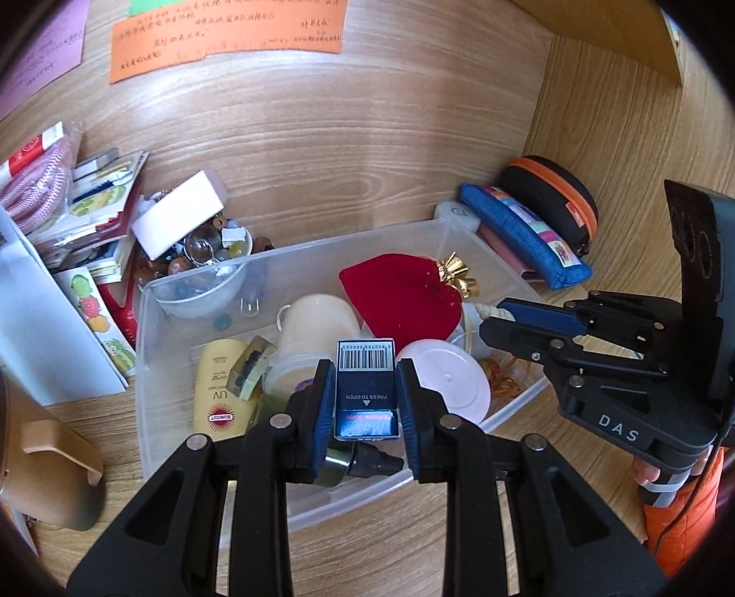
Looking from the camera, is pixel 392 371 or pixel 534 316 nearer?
pixel 392 371

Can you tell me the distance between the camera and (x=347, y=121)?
9.55 inches

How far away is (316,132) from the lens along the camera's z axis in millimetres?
238

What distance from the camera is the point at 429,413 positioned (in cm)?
8.3

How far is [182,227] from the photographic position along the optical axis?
0.552 ft

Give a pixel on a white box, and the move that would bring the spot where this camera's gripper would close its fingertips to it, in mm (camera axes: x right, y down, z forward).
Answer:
(182, 216), offset (-132, -92, 34)

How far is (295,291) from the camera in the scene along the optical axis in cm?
21.5

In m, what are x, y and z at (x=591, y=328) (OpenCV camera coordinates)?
(0.139, 0.019, 0.134)

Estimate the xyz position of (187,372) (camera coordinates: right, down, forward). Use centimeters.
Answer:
(-14.2, 5.9, 18.5)

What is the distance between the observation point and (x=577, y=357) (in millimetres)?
101

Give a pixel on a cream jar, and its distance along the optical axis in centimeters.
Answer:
(317,317), 16.5 centimeters

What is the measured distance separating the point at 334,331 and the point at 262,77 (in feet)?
0.724

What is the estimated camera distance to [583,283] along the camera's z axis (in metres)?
0.333

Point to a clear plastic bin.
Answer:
(156, 349)

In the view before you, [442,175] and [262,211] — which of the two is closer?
[262,211]

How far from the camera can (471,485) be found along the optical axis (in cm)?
5.2

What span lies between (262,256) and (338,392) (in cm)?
10.9

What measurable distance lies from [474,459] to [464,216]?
1.130 ft

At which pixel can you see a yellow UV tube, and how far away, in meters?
(216,386), 0.155 meters

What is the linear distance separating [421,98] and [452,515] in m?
0.340

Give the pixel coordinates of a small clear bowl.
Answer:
(198, 299)

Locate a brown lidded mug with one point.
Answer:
(51, 469)
